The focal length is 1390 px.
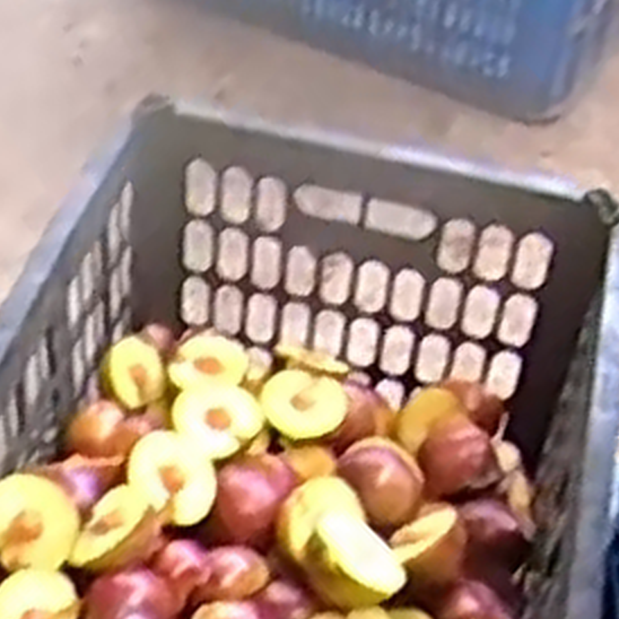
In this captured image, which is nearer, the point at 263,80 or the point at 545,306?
the point at 545,306

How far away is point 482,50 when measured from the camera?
1457 mm

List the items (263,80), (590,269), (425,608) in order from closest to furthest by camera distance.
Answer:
(425,608)
(590,269)
(263,80)

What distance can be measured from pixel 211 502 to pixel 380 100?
68.3cm

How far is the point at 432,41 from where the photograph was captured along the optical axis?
1485 mm

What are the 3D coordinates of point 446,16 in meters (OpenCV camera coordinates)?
(0.141, -0.304, 1.452)

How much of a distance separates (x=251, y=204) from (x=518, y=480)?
0.27m

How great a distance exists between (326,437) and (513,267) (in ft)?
0.59

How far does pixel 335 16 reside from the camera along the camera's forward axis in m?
1.52

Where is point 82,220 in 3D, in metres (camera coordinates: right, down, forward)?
(-0.146, -0.057, 0.884)

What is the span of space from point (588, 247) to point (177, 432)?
0.30 metres

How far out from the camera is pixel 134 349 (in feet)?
3.32

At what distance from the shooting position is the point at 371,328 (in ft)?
3.47

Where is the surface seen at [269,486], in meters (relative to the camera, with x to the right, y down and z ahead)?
(-0.026, 0.112, 0.890)

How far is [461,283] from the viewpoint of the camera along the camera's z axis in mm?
1006

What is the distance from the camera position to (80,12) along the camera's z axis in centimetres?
155.9

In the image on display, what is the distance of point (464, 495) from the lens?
37.32 inches

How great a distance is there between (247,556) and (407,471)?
121 mm

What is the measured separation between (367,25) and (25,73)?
1.221ft

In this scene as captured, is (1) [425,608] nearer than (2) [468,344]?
Yes

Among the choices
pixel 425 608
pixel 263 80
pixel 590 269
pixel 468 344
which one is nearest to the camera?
pixel 425 608

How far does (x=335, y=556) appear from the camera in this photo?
0.80 m
